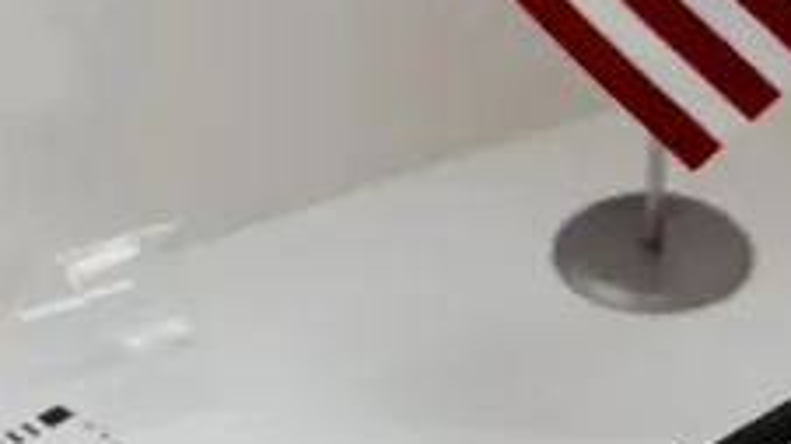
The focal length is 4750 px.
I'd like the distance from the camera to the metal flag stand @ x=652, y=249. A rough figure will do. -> 149 centimeters
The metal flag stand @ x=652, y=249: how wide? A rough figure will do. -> 6 centimeters
